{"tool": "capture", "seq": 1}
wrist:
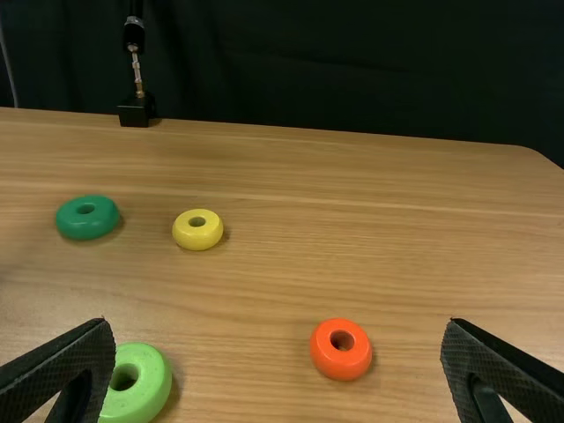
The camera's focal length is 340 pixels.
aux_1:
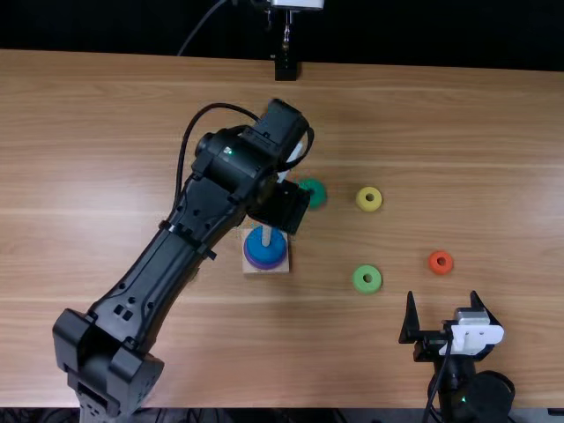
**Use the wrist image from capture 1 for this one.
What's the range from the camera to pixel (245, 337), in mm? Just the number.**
258

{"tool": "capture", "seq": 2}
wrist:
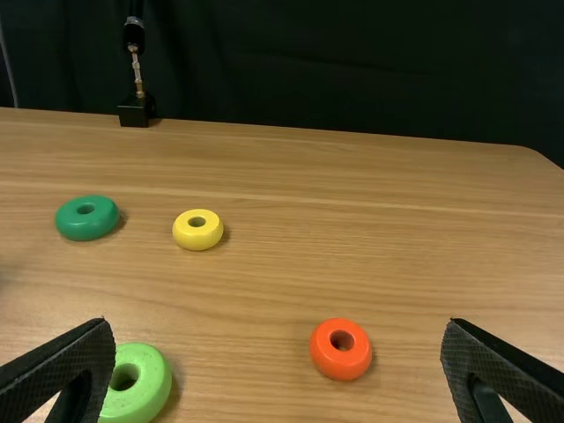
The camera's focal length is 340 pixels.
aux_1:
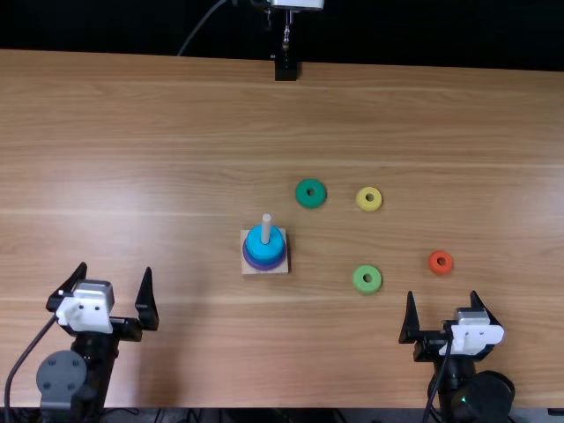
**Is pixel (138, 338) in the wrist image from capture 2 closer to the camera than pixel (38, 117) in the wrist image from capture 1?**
yep

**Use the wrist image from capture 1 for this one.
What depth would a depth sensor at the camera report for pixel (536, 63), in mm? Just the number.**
595

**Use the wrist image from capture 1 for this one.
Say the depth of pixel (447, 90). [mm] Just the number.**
633

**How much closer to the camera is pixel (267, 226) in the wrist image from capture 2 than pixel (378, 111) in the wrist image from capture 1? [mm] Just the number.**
295

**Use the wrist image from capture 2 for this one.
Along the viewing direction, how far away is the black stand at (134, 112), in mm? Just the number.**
549

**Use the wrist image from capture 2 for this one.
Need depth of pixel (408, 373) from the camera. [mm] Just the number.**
243

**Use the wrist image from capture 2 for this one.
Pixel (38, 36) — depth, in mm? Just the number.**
637

